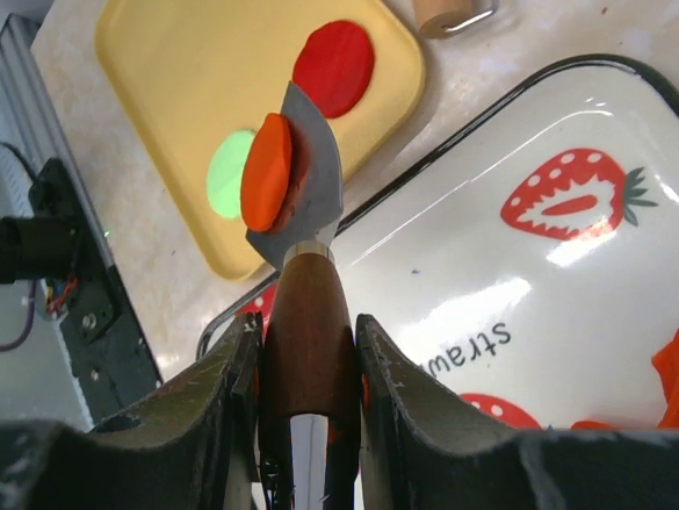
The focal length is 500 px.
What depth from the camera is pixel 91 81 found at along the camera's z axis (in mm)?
497

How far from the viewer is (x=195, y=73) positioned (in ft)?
1.335

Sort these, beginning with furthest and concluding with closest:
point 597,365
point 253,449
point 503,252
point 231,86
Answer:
point 231,86 → point 503,252 → point 597,365 → point 253,449

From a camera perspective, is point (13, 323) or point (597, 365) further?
point (13, 323)

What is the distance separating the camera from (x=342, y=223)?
332 millimetres

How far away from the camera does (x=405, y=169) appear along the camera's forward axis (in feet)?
1.010

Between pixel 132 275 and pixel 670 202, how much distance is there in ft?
1.369

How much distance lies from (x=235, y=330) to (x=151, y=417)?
5.1 cm

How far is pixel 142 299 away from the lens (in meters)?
0.456

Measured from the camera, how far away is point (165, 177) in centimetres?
41.8

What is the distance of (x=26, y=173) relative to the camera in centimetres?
56.1

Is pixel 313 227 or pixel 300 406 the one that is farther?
pixel 313 227

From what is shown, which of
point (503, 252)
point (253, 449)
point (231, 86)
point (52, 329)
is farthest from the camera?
point (52, 329)

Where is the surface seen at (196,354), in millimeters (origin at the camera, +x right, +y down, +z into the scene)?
(-117, 82, 407)

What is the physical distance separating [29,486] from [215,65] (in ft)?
1.335

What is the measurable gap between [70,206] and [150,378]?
0.653 ft

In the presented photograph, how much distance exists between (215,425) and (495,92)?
0.257 meters

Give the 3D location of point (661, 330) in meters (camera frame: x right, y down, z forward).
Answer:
(0.149, 0.035, 0.236)

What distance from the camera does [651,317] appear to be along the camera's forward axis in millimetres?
238

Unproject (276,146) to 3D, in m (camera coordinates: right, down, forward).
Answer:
(-0.030, -0.052, 0.241)

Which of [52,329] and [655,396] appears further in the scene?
[52,329]

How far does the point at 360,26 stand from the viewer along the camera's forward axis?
31.8cm

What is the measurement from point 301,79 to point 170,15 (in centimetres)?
16.8
